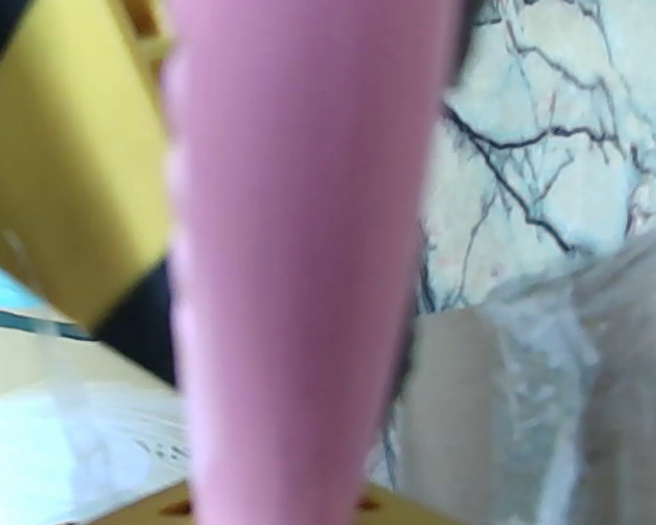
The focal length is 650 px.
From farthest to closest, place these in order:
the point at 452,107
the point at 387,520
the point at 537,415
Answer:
the point at 452,107 > the point at 537,415 > the point at 387,520

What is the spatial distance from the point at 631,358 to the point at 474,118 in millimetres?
189

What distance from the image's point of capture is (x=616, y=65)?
29.5 cm

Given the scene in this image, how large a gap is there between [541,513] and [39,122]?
31.1cm

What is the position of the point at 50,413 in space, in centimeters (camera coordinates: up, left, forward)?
(-13.4, 23.0, 49.8)

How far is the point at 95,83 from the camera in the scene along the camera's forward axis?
0.078 m

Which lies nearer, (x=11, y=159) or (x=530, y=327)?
(x=11, y=159)

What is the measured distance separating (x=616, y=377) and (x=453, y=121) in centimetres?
20.7

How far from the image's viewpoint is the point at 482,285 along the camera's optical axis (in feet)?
1.230

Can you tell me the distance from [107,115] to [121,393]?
1.664 ft

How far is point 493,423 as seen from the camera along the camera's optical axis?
35.1 centimetres

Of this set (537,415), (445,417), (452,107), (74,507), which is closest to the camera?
(537,415)

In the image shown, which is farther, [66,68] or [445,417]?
[445,417]

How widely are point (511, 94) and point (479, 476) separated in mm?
224

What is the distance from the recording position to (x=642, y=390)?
26.7cm

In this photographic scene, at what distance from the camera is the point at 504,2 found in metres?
0.374

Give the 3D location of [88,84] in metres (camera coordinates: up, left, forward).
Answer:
(0.023, 0.031, 0.078)

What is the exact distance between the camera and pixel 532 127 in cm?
34.9

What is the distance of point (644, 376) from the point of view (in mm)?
267

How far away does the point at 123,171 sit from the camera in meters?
0.081

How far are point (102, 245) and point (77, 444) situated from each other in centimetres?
47.2

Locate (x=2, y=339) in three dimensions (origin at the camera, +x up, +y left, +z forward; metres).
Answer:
(-0.075, 0.283, 0.512)

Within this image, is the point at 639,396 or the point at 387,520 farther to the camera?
the point at 639,396
